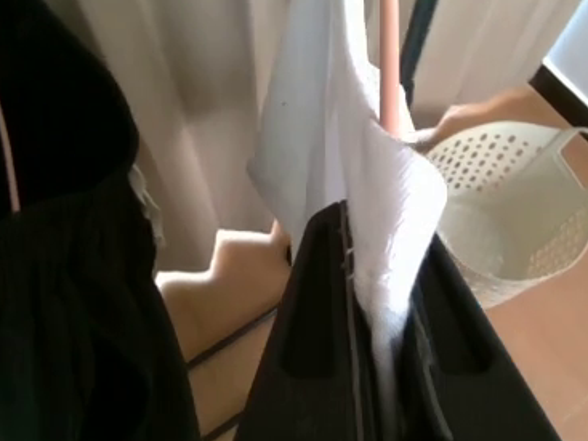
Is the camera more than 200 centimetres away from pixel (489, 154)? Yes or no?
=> no
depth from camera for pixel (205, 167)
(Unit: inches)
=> 40.1 inches from the camera.
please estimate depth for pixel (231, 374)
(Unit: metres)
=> About 1.219 metres from the camera.
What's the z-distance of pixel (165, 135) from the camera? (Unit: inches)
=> Pixel (165, 135) sits about 33.2 inches away.
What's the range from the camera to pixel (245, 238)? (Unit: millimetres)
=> Somewhere near 1365 millimetres.
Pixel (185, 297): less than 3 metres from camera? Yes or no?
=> yes
